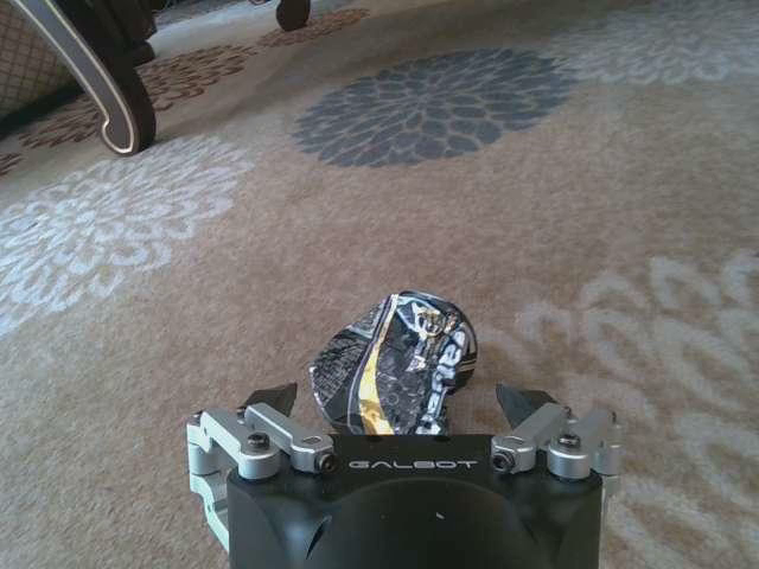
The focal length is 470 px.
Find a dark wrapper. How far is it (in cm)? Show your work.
Pixel: (397, 359)
Endpoints: (311, 362), (474, 362)
Size in pixels = 474 - 311 = 163 px
True size: about 9.5 cm
Distance = focal length * true size / size in pixels = 470 * 9.5 / 163 = 27.4 cm
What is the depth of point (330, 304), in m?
0.361
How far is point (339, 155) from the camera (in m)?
0.558
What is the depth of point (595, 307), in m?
0.296
